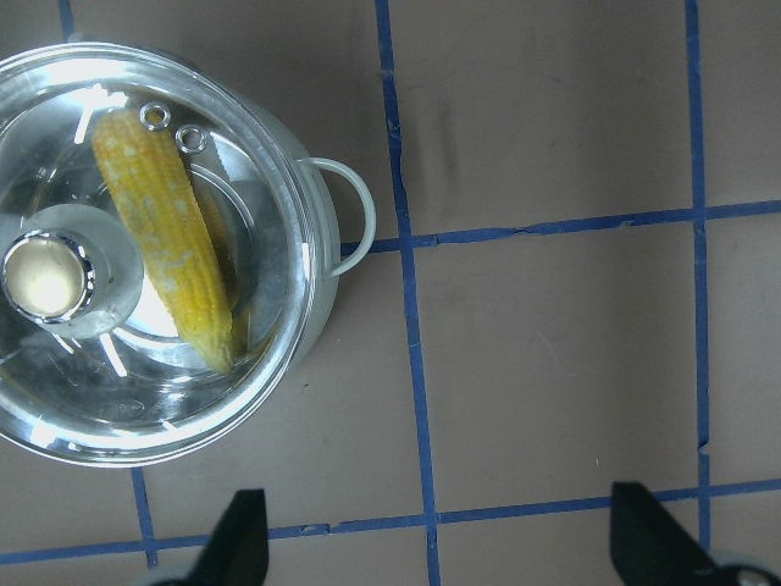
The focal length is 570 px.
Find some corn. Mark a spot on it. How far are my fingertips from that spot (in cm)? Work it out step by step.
Where the fingertips would meet: at (434, 497), depth ≈ 16.0 cm
Corn: at (139, 164), depth ≈ 35.2 cm
Forward = object depth - fingertip depth = 35.2 - 16.0 = 19.2 cm
Right of the fingertips ≈ -16.9 cm
Down from the fingertips ≈ -13.8 cm
Distance = √(forward² + right² + down²) = √(19.2² + (-16.9)² + (-13.8)²) = 29.1 cm
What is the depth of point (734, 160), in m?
0.44
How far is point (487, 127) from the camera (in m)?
0.44
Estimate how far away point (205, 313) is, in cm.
37.4
